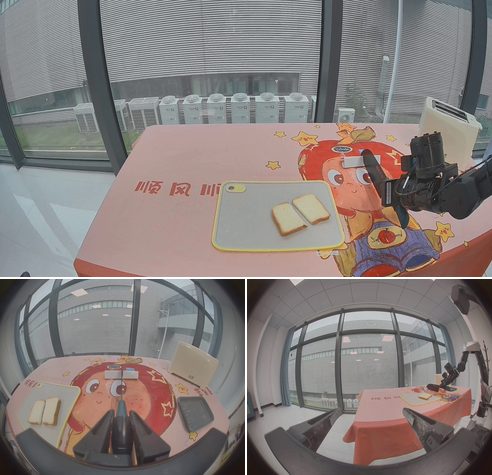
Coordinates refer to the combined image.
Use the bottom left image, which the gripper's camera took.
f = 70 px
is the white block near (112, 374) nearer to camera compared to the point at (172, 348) Yes
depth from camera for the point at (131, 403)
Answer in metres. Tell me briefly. The depth of the point at (131, 403) is 0.156 m.
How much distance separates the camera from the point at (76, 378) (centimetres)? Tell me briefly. The point at (76, 378) is at a depth of 21.4 cm.
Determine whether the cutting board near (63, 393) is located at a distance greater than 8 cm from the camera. Yes
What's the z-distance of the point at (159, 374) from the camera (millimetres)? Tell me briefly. From the lens, the point at (159, 374) is about 267 mm away.
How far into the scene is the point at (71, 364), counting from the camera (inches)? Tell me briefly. The estimated depth of the point at (71, 364) from the camera is 11.9 in.
